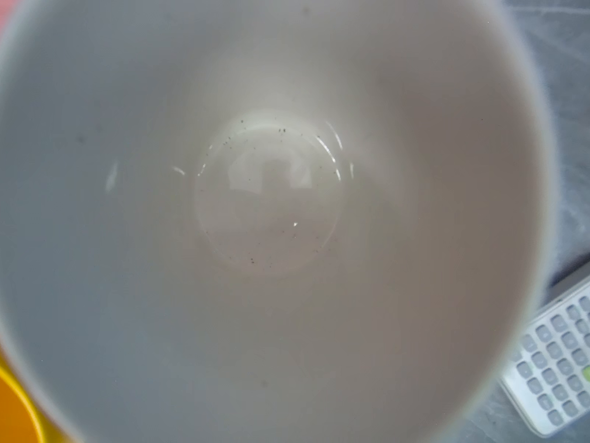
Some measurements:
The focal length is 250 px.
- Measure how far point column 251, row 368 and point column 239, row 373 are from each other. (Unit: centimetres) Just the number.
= 0.4
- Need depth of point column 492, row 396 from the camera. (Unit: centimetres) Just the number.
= 21.1
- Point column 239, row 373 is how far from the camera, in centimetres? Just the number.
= 5.7
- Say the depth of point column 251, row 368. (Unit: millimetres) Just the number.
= 60
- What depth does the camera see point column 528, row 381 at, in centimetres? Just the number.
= 19.4
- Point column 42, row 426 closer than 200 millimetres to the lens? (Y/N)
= Y
